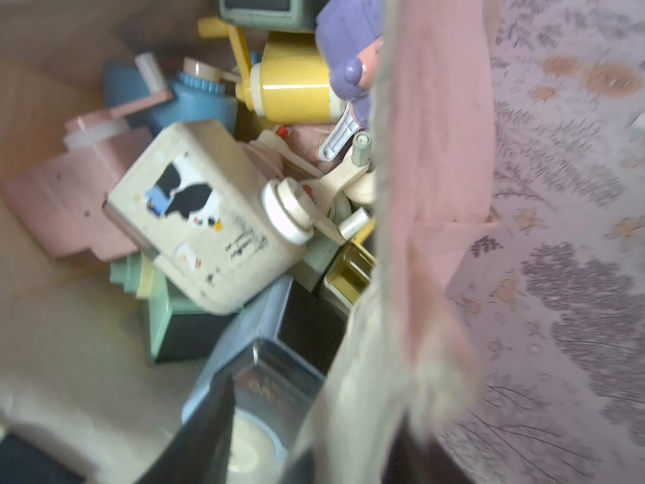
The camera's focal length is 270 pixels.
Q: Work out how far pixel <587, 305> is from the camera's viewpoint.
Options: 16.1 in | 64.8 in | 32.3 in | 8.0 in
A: 8.0 in
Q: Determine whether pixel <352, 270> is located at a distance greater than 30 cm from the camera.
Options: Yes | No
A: No
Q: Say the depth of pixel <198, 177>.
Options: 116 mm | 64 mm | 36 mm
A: 116 mm
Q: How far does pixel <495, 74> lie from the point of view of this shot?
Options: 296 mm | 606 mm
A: 296 mm
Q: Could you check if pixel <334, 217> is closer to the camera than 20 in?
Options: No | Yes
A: Yes
